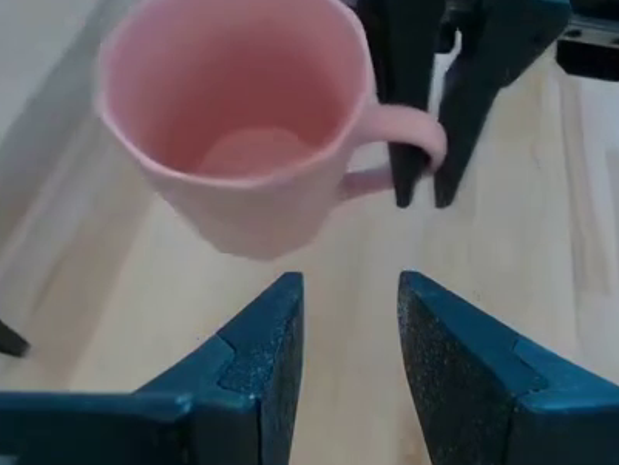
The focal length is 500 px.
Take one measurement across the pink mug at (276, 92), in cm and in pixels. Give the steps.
Real span ≈ 8.0 cm
Edges: (155, 186), (361, 28)
Span in the image = √((361 - 155)² + (186 - 28)²) = 260 px
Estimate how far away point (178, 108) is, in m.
0.181
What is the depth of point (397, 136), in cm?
16.7
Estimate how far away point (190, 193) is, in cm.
13.8
